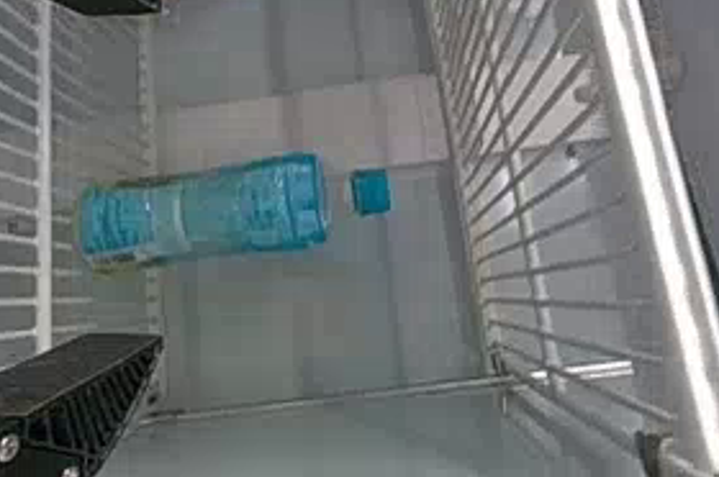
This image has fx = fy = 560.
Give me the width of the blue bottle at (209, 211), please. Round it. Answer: About 6 cm.
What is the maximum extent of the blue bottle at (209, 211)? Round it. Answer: Probably 16 cm.
